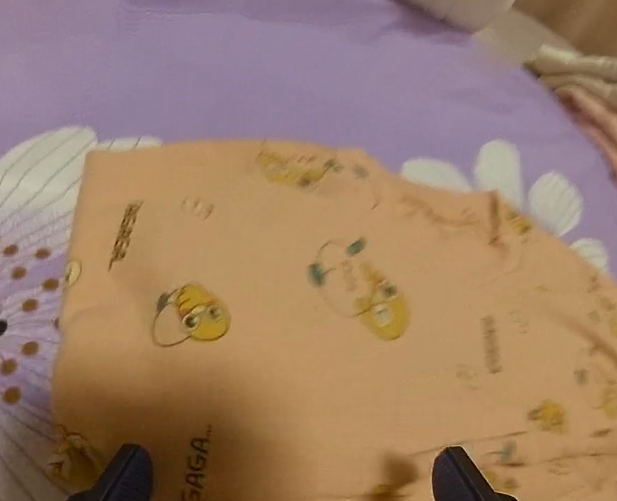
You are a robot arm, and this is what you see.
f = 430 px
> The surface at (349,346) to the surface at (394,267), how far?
5.9 cm
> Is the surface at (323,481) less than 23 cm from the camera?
Yep
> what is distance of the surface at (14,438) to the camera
10.0 cm
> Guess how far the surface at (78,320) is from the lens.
12.5 cm
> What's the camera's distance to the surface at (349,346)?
15.5 cm
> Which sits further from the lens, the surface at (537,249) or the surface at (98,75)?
The surface at (537,249)
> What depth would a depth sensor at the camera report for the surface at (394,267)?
20.0 cm
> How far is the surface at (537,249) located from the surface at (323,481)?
23.8 cm
